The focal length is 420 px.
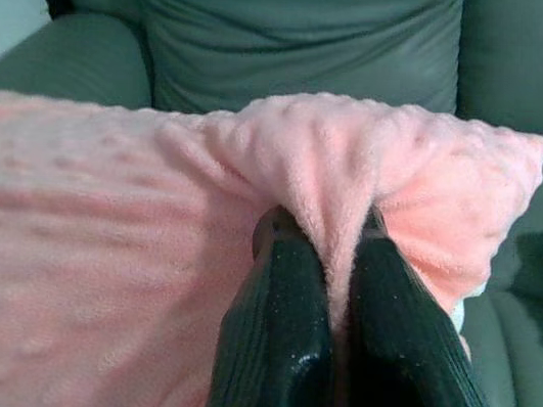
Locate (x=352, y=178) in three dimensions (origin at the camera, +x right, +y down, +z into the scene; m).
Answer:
(0.016, -0.005, 0.084)

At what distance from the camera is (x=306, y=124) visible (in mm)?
106

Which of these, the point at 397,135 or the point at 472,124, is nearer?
the point at 397,135

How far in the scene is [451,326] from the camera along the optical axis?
0.203 feet

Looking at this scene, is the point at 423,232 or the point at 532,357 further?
the point at 532,357

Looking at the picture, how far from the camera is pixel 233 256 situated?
10.8 cm

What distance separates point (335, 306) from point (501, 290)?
0.461m

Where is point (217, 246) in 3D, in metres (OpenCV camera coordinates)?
(-0.014, 0.011, 0.112)

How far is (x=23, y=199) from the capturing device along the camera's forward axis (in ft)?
0.445

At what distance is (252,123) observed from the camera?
119 mm

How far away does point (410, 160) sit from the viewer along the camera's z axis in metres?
0.112

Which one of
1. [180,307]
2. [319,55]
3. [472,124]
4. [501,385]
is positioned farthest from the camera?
[319,55]

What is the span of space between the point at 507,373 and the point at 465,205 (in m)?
0.348

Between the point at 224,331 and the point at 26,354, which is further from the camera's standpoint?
the point at 26,354

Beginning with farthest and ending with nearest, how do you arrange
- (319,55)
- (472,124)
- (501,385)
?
1. (319,55)
2. (501,385)
3. (472,124)

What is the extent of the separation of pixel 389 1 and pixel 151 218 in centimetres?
56.1

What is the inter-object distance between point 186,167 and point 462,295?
89 millimetres

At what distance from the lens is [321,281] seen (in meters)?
0.068

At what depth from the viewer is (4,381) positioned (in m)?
0.112

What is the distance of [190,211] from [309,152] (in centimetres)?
4.2

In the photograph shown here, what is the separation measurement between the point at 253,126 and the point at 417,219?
0.169 ft

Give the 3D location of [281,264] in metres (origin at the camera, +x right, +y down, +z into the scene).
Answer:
(0.002, 0.010, 0.068)

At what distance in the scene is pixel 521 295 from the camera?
44.4 cm
